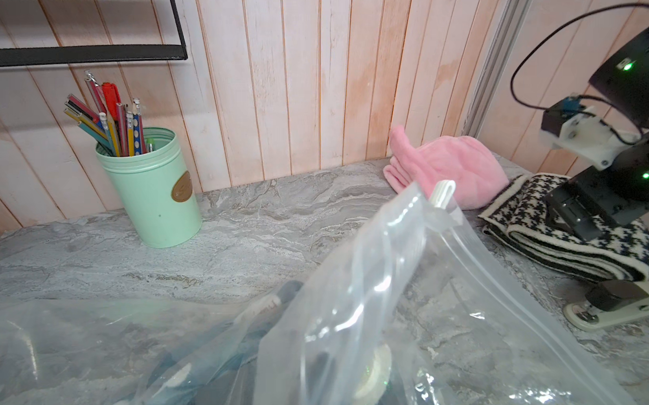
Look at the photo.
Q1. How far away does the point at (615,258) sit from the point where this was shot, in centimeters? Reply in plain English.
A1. The point at (615,258) appears at a camera distance of 37.4 centimeters.

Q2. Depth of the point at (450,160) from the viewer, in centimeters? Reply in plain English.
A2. The camera is separated from the point at (450,160) by 56.9 centimeters.

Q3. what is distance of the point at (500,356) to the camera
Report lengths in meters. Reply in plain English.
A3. In camera coordinates, the point at (500,356) has a depth of 0.312 meters.

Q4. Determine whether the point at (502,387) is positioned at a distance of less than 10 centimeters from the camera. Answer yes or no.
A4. No

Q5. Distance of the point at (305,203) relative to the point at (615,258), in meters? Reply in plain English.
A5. The real-world distance between the point at (615,258) and the point at (305,203) is approximately 0.472 meters.

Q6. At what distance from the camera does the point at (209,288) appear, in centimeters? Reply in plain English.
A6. In this image, the depth of the point at (209,288) is roughly 36.5 centimeters.

